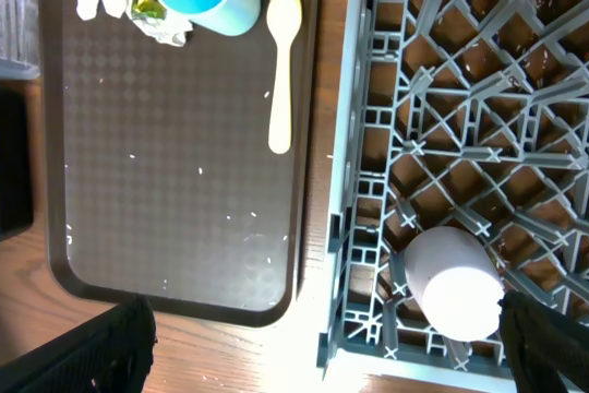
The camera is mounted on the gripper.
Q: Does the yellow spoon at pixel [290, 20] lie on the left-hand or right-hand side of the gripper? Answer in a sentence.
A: In the photo, the yellow spoon at pixel [290, 20] is found to the left of the gripper.
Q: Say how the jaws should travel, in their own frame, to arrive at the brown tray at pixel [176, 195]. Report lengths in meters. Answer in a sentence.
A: Measured from the fingertips in the gripper's frame, the brown tray at pixel [176, 195] lies 0.159 meters left, 0.091 meters down and 0.279 meters forward.
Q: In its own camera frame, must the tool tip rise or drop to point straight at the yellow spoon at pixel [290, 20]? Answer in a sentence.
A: Judging by the wrist camera, the tool tip reaches alignment with the yellow spoon at pixel [290, 20] by moving up.
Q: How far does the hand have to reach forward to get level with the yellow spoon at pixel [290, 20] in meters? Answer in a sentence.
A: The axial distance from the jaws to the yellow spoon at pixel [290, 20] is 0.305 meters.
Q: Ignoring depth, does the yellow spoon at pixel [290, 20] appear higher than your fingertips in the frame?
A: Yes.
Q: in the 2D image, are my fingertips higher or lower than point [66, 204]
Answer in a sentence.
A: The fingertips are lower in the 2D image.
